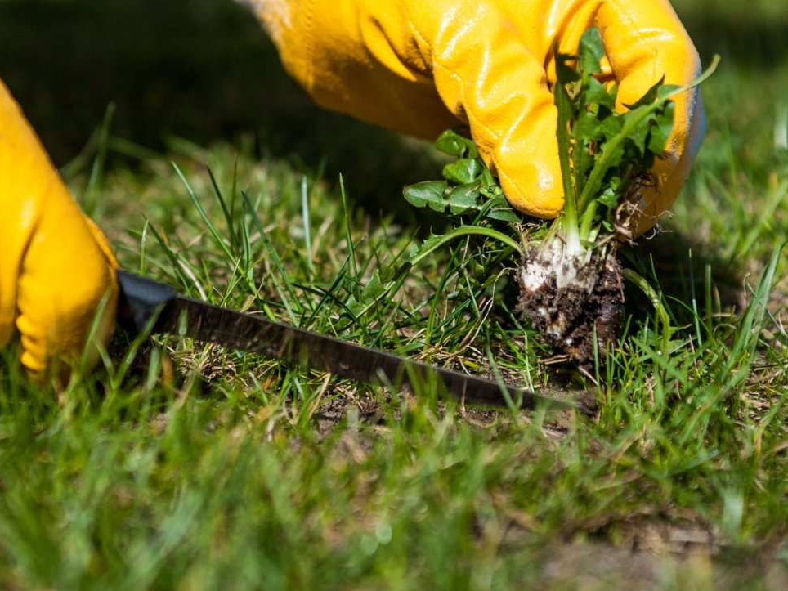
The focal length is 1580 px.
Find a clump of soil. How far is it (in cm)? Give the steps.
Pixel: (573, 299)
Edge pixels: (534, 248), (611, 347)
Size in pixels = √((611 − 534)² + (347 − 248)²) = 125 px
Actual size ≈ 3.8 cm
Distance = focal length × actual size ÷ size in pixels = 1580 × 3.8 ÷ 125 = 48.0 cm
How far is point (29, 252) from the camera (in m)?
0.444
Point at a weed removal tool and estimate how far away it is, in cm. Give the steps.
Pixel: (305, 346)
Edge pixels: (120, 303), (575, 405)
Size in pixels = √((575 − 120)² + (405 − 303)²) = 466 px
Actual size ≈ 14.0 cm
Distance = focal length × actual size ÷ size in pixels = 1580 × 14.0 ÷ 466 = 47.5 cm
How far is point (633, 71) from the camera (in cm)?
49.7
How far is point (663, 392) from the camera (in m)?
0.470
